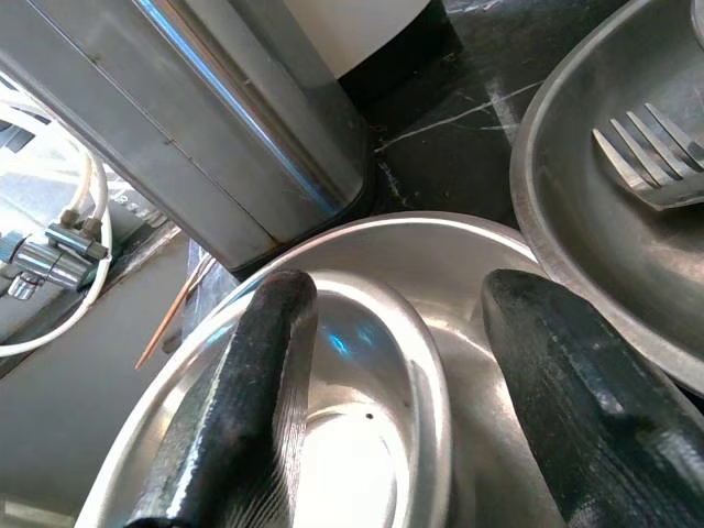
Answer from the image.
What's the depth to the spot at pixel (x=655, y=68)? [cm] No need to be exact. 16
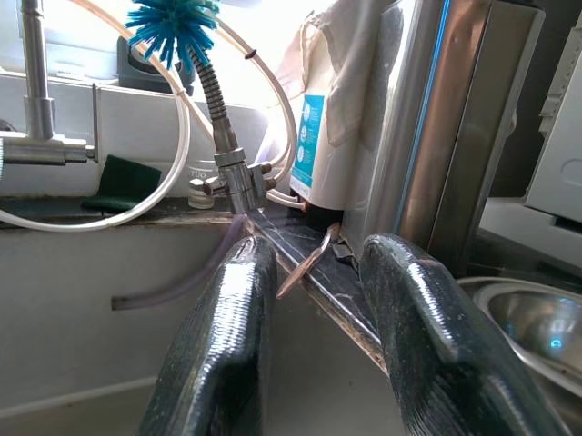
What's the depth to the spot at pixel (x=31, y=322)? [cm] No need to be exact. 39
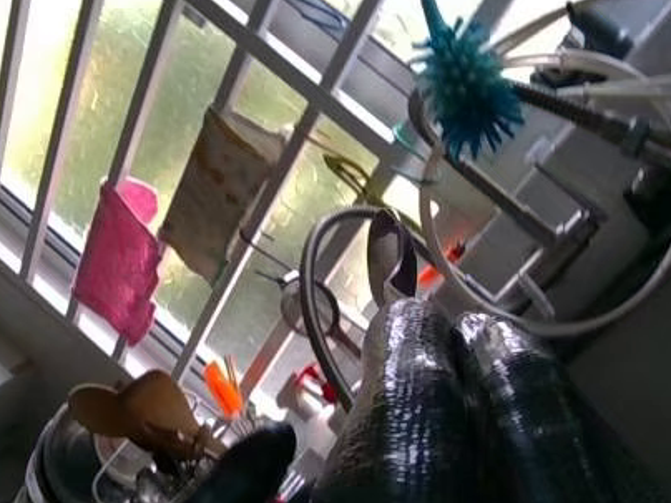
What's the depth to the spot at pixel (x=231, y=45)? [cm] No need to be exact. 84
